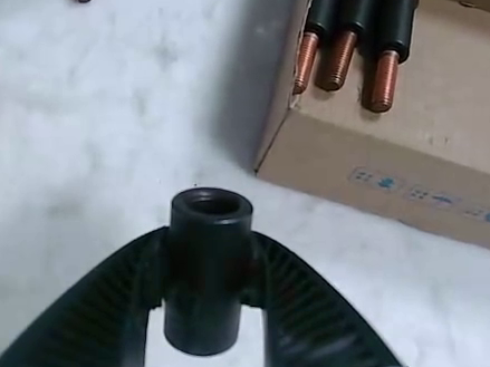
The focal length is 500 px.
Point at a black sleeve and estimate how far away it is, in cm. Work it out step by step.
Pixel: (209, 302)
Edge pixels: (209, 355), (216, 188)
Size in the image = √((216 - 209)² + (355 - 188)²) = 167 px
Physical size ≈ 4.3 cm
Distance from the camera = focal length × physical size / size in the image = 500 × 4.3 / 167 = 12.9 cm
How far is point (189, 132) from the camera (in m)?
0.216
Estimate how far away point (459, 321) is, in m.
0.199
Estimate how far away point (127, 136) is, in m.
0.210
